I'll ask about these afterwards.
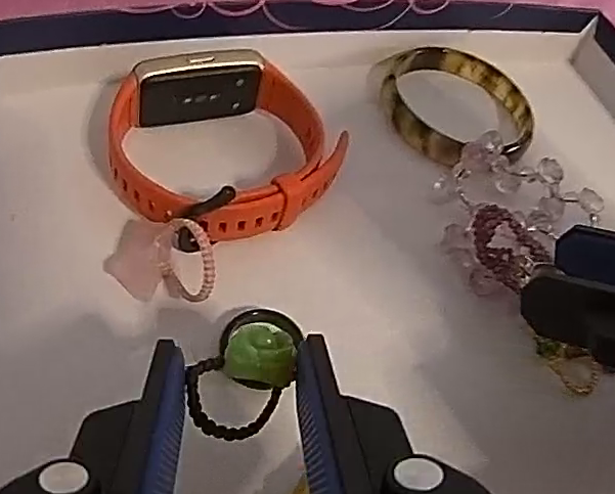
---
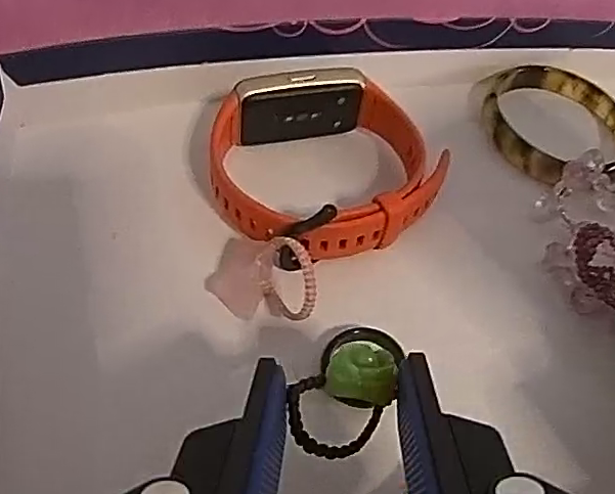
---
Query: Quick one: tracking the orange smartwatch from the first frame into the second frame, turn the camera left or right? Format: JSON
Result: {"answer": "right"}
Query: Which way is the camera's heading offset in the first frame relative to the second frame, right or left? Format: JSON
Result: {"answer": "right"}
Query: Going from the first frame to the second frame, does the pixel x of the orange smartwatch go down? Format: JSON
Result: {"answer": "no"}
